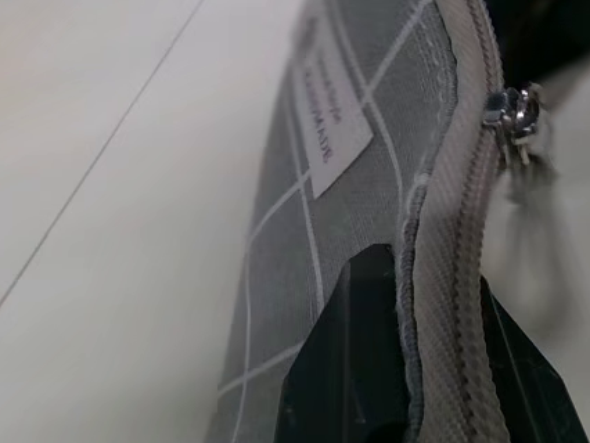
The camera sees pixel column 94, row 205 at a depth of 26 centimetres.
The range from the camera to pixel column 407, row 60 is 10 centimetres.
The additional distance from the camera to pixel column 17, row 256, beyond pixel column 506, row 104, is 19 centimetres.
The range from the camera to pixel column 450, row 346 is 6 centimetres.
